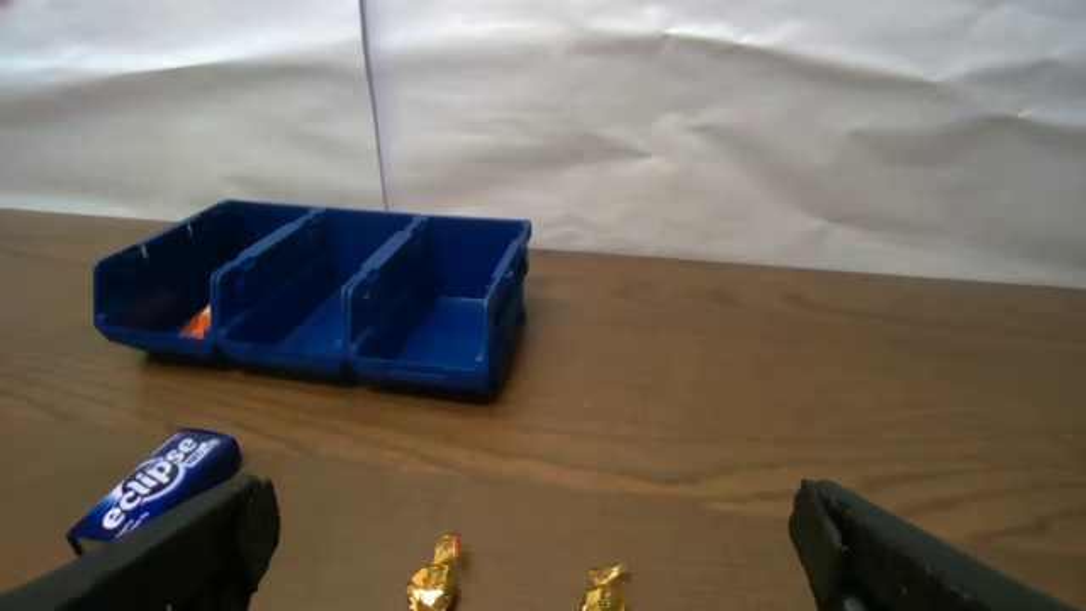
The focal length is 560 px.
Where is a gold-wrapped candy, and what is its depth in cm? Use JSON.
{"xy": [431, 586], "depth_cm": 26.1}
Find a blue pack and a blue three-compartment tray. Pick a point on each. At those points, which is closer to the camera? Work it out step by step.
Blue pack: at (194, 464), depth ~ 29.9 cm
Blue three-compartment tray: at (363, 296), depth ~ 37.7 cm
Comparison: 29.9 < 37.7
Closer: blue pack
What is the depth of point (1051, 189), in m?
0.493
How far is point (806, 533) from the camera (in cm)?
9.6
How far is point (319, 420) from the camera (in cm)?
37.6
